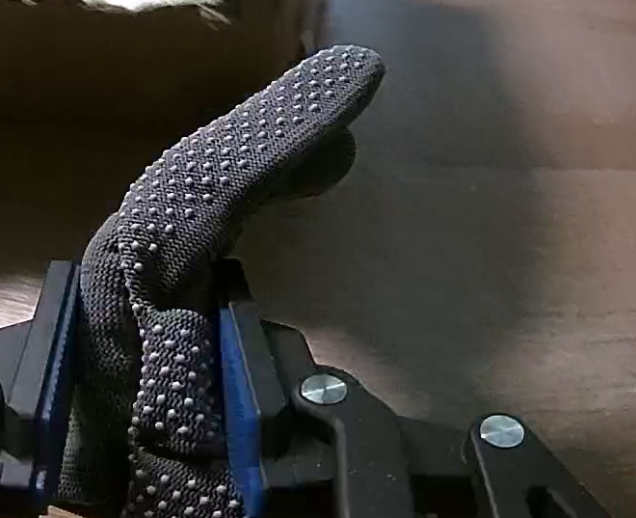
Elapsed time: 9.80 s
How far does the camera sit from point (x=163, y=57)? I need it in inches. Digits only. 7
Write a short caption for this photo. A robotic gripper with blue pads holds a grey dotted glove above a brown wood-look surface.
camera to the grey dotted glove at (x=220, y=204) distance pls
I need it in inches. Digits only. 4
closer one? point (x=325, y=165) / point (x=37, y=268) point (x=325, y=165)
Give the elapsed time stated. 9.80 s
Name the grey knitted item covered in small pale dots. It is a work glove with grip dots.
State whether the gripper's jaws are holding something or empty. The jaws are closed around something, holding it between their blue pads.
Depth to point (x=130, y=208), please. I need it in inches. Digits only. 4
